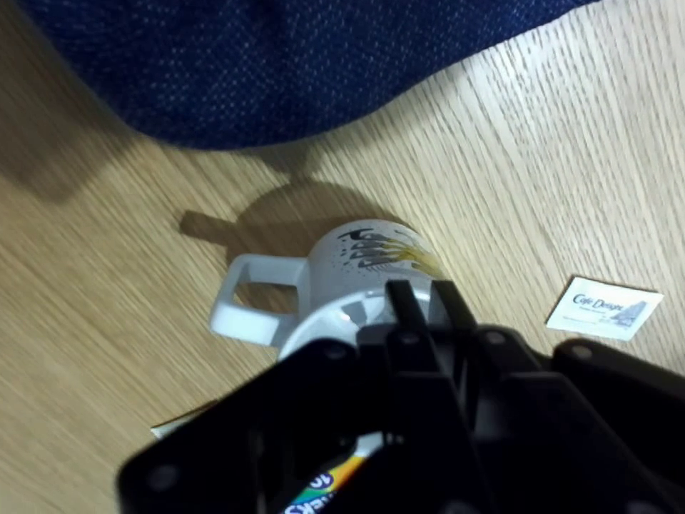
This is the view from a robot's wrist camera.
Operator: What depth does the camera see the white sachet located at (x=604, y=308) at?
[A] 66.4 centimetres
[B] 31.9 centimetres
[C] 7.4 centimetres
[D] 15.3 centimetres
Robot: B
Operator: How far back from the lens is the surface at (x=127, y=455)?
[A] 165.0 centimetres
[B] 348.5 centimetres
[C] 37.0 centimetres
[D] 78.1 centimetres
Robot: C
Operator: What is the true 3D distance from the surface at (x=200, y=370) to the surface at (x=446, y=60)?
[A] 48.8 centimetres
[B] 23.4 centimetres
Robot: B
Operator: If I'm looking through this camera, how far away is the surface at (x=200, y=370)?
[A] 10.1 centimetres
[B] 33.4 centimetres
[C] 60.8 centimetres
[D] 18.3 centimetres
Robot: B
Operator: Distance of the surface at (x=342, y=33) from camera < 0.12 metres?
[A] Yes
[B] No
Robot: B
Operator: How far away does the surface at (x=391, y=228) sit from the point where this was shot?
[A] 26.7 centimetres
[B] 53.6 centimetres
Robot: A
